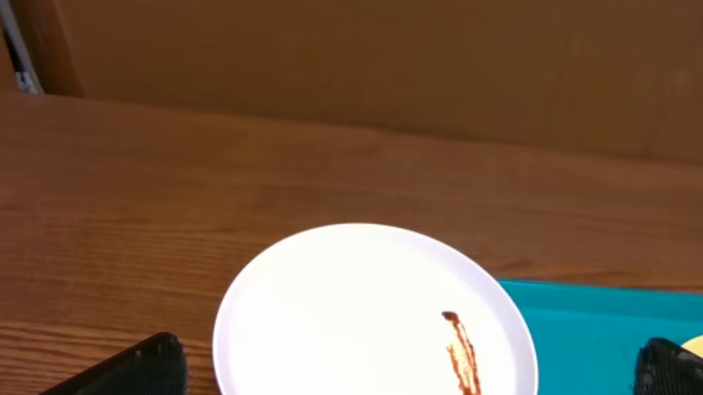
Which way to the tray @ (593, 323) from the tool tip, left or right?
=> right
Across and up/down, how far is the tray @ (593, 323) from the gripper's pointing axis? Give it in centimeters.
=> right: 13.3, then down: 16.3
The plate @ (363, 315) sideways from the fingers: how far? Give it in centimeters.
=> left: 3.3
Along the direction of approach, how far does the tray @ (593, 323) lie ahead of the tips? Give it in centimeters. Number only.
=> 19.4
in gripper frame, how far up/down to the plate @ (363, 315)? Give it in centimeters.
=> down: 13.8
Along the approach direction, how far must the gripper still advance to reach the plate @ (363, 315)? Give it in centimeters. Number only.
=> 17.5
